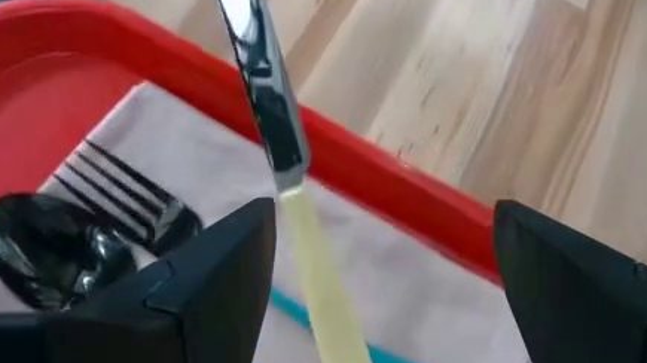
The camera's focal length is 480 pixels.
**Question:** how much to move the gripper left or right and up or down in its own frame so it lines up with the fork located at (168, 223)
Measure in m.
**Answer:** left: 0.092; down: 0.054

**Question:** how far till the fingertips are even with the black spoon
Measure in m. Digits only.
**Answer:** 0.066

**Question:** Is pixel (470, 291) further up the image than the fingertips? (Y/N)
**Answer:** N.

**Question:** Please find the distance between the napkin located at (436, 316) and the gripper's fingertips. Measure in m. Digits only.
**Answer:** 0.137

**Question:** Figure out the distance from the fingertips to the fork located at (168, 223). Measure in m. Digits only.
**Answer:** 0.144

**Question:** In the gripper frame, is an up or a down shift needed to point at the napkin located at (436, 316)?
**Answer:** down

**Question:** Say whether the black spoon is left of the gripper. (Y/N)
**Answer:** Y.

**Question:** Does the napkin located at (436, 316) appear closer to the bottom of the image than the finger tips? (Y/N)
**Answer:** Y.

